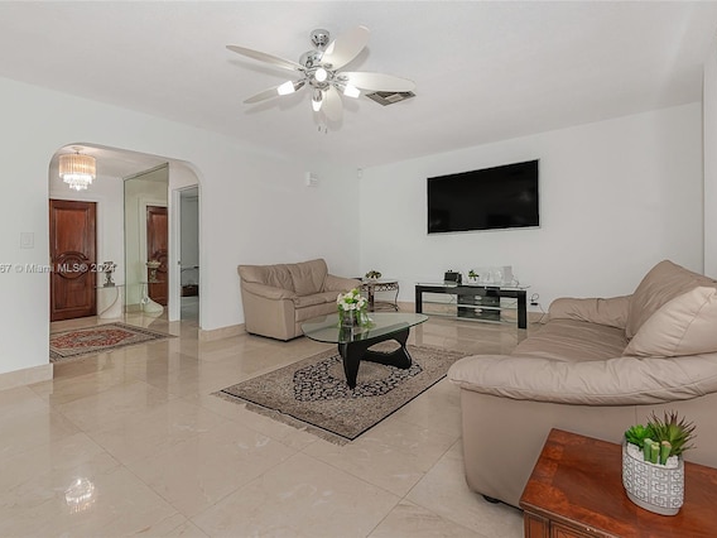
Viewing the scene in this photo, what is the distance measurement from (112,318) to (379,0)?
20.2 feet

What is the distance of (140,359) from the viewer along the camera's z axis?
3.63 metres

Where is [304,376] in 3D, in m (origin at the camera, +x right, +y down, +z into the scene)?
(-0.46, 0.92, 3.01)

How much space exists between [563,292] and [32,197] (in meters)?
6.00

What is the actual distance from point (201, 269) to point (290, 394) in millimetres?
2559

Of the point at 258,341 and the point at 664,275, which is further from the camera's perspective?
the point at 258,341

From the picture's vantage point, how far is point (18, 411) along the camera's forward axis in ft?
8.08

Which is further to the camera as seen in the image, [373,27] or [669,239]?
[669,239]

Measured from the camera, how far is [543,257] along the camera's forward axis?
16.4 ft

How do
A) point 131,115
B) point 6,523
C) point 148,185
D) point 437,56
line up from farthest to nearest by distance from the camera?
point 148,185 → point 131,115 → point 437,56 → point 6,523

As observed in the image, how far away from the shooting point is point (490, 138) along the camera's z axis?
5015mm

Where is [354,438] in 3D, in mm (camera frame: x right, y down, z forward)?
(-26, 980, 2041)

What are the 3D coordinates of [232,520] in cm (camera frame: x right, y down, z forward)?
(-51, 102, 143)

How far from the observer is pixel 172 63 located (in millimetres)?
2809

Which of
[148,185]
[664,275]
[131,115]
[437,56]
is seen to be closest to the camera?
[664,275]

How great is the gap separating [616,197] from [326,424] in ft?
14.9

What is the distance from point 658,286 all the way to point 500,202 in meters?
3.21

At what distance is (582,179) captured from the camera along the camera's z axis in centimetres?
468

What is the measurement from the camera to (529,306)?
513 centimetres

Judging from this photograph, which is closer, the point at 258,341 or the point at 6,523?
the point at 6,523

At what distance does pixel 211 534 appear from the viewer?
1.36 metres

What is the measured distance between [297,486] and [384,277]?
512 centimetres

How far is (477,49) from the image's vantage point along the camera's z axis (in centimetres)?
269
